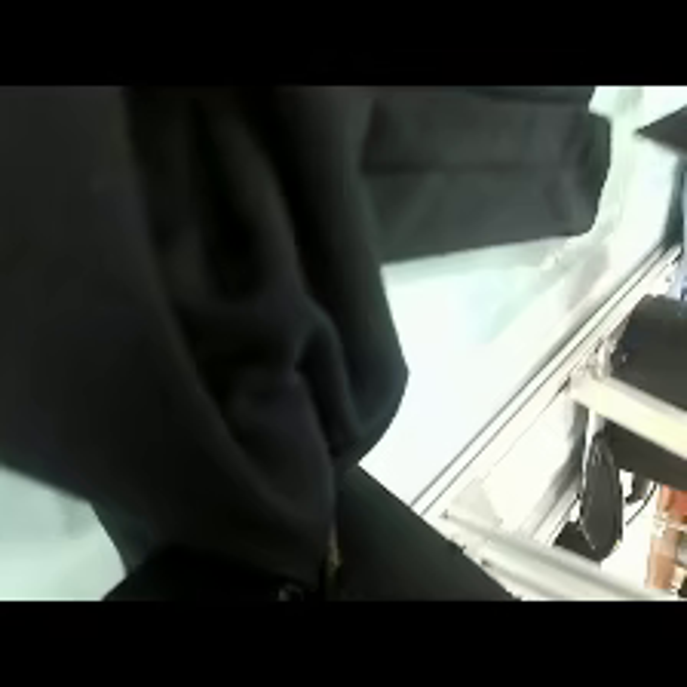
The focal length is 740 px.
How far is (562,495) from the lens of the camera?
57.1 centimetres

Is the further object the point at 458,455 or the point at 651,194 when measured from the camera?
the point at 651,194

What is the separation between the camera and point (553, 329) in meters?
0.47

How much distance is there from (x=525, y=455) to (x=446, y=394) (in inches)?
5.48

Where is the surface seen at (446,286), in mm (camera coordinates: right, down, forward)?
(59, -32, 343)

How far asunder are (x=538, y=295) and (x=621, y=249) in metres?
0.14

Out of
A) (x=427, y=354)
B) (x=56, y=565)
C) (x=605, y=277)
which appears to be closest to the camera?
(x=56, y=565)

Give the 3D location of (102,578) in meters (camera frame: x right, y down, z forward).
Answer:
(-0.065, 0.067, 0.220)

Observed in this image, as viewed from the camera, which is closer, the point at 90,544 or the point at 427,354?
the point at 90,544

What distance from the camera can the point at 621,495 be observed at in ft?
1.90

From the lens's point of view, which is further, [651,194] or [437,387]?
[651,194]

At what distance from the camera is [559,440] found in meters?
0.53

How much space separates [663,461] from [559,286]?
0.18 m

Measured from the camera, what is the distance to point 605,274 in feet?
1.70

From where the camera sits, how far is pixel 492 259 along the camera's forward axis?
372 mm

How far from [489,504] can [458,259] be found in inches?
6.73

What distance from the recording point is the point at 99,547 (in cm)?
21.7

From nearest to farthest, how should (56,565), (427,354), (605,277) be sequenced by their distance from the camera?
(56,565) → (427,354) → (605,277)

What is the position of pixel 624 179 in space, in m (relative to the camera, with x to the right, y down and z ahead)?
(0.205, -0.119, 0.497)

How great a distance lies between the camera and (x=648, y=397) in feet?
1.60

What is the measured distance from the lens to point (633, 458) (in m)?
0.56

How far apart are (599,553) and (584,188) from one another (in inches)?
12.26
